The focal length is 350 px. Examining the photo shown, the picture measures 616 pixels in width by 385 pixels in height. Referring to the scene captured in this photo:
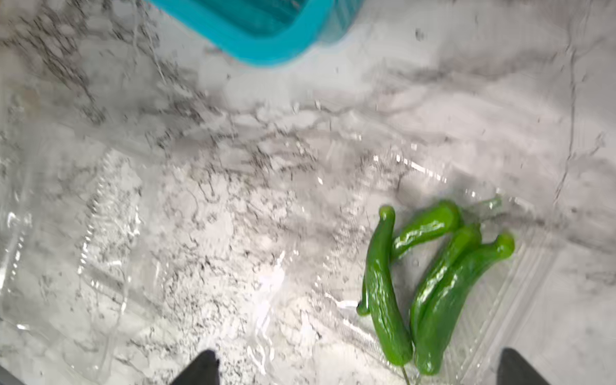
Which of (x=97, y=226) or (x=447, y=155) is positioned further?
(x=97, y=226)

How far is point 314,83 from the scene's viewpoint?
0.272 metres

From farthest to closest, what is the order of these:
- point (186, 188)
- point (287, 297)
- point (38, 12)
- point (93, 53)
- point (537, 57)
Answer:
point (38, 12) → point (93, 53) → point (186, 188) → point (287, 297) → point (537, 57)

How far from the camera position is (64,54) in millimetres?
377

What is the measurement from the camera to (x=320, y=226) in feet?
0.905

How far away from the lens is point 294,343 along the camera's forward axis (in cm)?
28.8

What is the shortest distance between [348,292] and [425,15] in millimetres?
201

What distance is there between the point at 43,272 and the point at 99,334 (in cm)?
9.0

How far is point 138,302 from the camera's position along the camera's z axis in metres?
0.350

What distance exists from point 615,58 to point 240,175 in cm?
28.1

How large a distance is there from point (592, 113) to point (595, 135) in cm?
1.4

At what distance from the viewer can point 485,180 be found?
22.5 centimetres

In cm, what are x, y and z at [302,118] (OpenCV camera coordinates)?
(-0.3, -5.5, 27.8)

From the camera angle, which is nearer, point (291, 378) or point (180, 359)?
point (291, 378)

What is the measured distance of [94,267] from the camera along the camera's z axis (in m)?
0.370

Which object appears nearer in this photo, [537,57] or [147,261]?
[537,57]

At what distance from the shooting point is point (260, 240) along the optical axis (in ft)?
0.975

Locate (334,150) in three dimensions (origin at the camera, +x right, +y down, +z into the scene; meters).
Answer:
(0.022, -0.031, 0.268)

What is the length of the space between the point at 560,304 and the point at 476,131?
0.121 meters

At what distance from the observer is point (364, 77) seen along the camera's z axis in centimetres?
25.5

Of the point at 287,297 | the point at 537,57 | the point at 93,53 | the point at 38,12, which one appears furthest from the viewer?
the point at 38,12

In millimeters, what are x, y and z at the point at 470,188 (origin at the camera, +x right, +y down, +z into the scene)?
(114, -3, 230)
